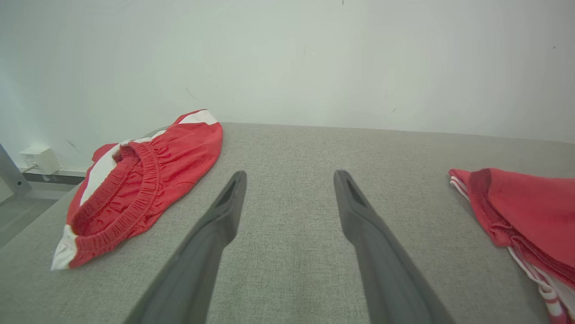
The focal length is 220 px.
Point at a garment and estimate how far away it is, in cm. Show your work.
Pixel: (146, 170)
Endpoints: (66, 220), (222, 134)
Apparent size = √((222 - 66)² + (220 - 134)²) = 178 px
Physical size ≈ 23.0 cm
Depth = focal length · physical size / apparent size = 220 · 23.0 / 178 = 28.4 cm
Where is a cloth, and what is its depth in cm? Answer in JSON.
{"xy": [522, 203], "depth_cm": 21.7}
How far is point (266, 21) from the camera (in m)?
0.50
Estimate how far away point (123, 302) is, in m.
0.17
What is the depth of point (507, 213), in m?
0.21
